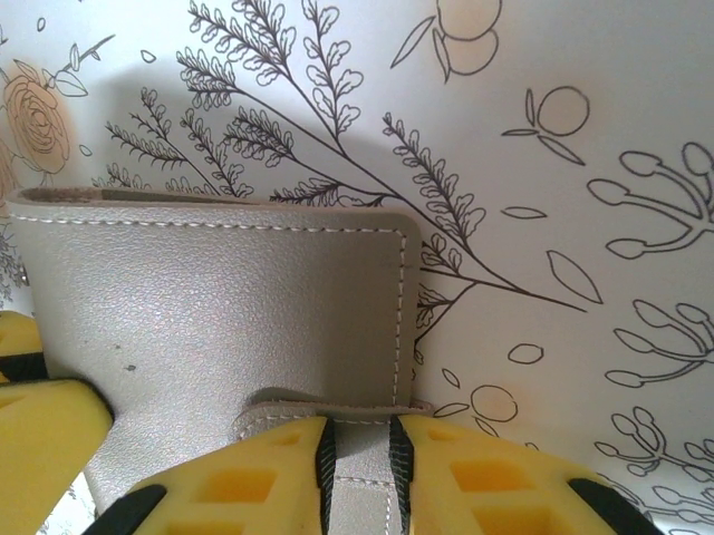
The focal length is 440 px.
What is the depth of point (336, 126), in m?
0.079
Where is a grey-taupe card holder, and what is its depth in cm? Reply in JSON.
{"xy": [221, 320], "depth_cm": 8.5}
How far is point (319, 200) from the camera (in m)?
0.087
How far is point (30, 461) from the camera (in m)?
0.086
